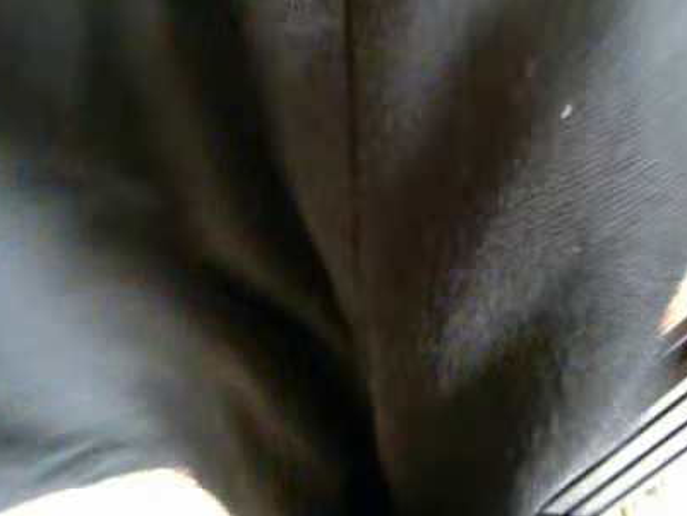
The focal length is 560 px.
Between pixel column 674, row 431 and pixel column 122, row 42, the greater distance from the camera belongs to pixel column 674, row 431.
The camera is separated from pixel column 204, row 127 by 127 millimeters.
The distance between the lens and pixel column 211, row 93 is 122 millimeters.
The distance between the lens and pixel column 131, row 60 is 117 millimeters.
